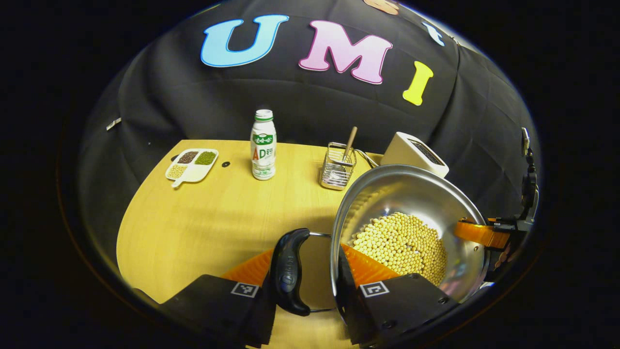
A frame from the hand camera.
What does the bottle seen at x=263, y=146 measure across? Around 6.2 cm across.
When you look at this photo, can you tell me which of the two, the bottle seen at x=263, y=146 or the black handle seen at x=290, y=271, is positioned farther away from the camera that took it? The bottle is farther.
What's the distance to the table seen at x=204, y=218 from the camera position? Around 28.5 cm.
